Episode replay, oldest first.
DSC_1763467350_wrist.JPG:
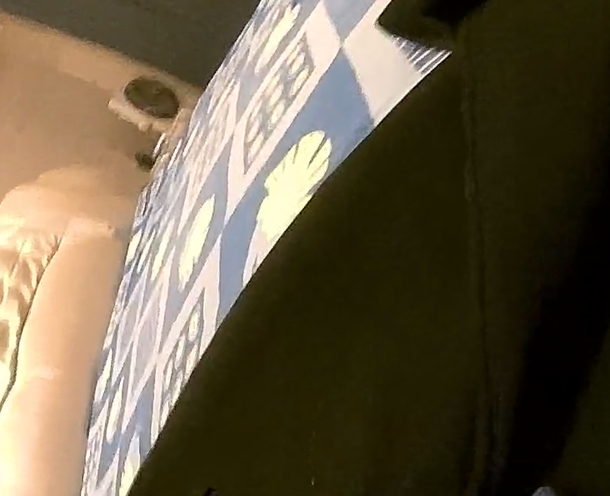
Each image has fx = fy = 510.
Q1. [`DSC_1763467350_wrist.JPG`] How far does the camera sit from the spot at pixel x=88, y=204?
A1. 1.71 metres

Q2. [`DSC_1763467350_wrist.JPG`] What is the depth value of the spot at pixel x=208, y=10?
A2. 2.67 metres

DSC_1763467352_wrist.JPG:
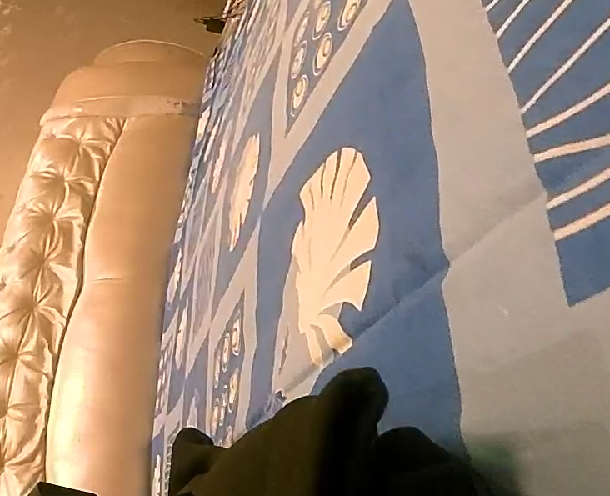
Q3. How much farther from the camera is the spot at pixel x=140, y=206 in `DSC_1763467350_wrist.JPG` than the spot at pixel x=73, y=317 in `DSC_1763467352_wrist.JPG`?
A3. 0.55 metres

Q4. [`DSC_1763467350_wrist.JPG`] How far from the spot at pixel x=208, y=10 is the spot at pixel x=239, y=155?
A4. 2.49 metres

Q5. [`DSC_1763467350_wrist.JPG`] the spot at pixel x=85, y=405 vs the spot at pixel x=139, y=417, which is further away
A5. the spot at pixel x=85, y=405

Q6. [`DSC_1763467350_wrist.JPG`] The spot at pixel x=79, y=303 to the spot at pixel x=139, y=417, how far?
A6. 0.90 metres

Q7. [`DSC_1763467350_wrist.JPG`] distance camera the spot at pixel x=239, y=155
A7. 0.59 metres

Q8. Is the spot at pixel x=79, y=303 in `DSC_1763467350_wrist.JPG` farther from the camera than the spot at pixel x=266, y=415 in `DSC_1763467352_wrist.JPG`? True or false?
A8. true

